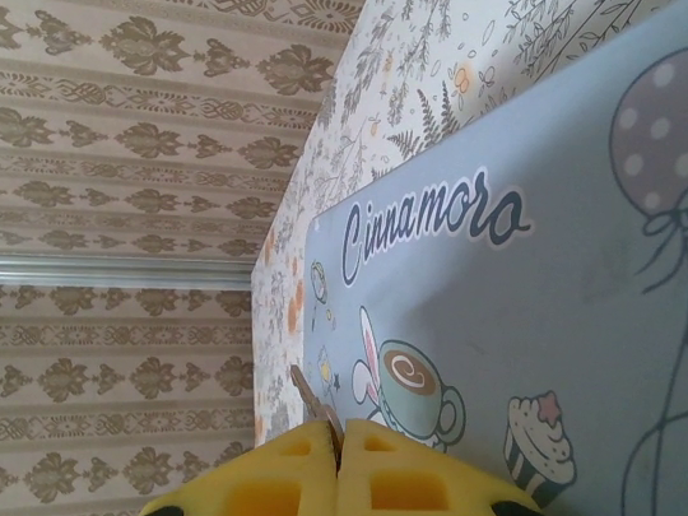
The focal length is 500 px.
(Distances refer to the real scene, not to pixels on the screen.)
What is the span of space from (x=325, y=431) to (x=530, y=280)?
4.4 centimetres

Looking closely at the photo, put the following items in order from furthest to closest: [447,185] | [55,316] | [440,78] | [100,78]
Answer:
[55,316] → [100,78] → [440,78] → [447,185]

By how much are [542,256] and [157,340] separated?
841mm

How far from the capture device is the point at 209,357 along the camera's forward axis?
0.852 meters

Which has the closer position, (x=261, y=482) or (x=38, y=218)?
(x=261, y=482)

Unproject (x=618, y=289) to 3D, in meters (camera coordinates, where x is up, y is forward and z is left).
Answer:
(-0.005, 0.072, -0.039)

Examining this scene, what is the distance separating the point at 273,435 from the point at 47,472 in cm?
37.8

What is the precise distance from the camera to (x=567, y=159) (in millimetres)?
81

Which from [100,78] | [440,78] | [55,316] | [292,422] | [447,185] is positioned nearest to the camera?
[447,185]

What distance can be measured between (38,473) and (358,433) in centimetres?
82.7

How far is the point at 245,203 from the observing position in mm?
706

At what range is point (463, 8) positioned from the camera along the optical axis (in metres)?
0.234

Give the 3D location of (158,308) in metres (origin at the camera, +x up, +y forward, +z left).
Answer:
(-0.089, 0.855, 0.322)

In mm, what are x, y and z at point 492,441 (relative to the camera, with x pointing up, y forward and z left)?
(-34, 92, -27)

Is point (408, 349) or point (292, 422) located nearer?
point (408, 349)

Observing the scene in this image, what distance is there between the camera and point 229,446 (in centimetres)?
80.8

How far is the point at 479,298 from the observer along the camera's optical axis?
0.098 m

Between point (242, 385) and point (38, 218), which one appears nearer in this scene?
point (38, 218)

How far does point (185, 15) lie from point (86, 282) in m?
0.573

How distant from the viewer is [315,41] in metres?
0.443

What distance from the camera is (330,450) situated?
3.07 inches

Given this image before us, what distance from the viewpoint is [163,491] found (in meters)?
0.755

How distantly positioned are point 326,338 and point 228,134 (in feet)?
1.436
